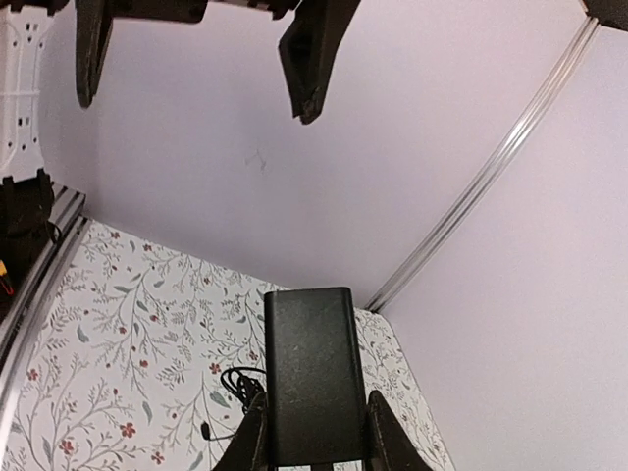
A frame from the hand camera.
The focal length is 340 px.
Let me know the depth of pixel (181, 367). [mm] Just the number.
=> 406
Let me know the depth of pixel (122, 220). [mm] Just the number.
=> 586
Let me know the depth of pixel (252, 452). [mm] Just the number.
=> 63
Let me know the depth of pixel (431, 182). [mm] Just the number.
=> 690
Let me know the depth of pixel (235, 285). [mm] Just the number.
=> 610
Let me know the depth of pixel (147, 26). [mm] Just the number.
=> 408
